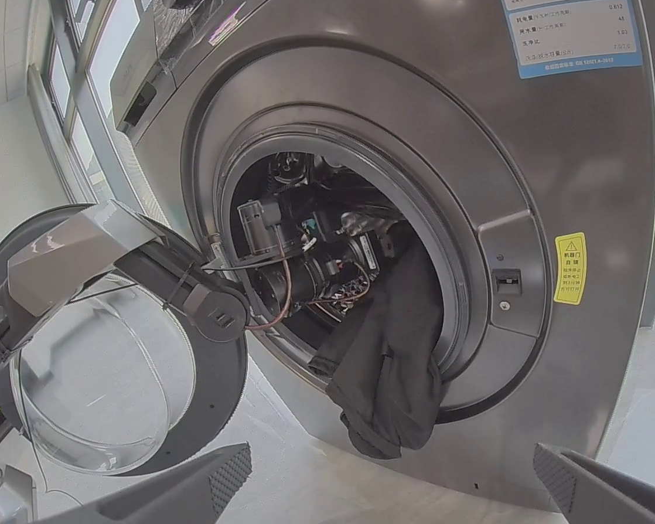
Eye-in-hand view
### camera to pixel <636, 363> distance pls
43.4 cm.

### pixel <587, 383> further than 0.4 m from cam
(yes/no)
No.

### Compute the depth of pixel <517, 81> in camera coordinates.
12.9 cm.

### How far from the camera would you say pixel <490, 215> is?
18.2 cm.

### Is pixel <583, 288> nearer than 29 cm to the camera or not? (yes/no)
Yes.

